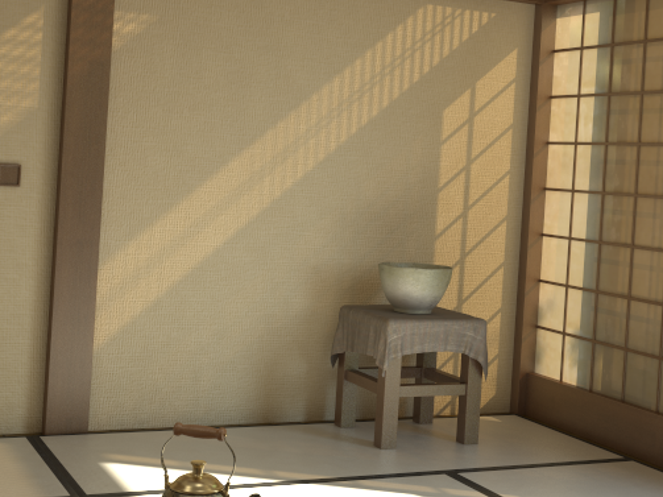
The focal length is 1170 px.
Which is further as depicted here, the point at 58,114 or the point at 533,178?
the point at 533,178

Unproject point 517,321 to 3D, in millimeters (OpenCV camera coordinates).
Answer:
(1014, 394, 6369)

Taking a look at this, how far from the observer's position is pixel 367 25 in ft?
19.2

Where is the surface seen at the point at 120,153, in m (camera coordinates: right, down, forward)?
(-0.97, -0.44, 5.41)

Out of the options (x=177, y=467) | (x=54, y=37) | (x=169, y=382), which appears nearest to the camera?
(x=177, y=467)

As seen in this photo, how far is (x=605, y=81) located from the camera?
230 inches

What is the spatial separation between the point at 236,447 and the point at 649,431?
6.23 feet

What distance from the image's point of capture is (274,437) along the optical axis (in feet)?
18.0

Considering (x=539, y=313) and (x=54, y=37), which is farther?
(x=539, y=313)

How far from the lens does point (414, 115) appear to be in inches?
237

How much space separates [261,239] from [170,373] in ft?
2.53

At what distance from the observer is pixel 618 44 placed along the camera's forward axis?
5.74m

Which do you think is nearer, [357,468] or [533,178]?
[357,468]

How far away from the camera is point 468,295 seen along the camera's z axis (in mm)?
6249

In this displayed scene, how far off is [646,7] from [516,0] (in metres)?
0.83

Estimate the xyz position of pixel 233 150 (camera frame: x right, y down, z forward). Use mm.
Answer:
(-469, -471, 5637)

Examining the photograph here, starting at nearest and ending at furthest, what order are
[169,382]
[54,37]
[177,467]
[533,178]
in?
[177,467]
[54,37]
[169,382]
[533,178]

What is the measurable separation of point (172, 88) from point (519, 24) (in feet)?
6.49

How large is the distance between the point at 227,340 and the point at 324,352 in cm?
52

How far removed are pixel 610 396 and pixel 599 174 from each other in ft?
3.63

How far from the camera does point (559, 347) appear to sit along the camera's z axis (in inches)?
243

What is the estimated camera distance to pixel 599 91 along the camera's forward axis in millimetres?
5892

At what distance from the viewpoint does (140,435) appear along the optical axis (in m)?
5.39
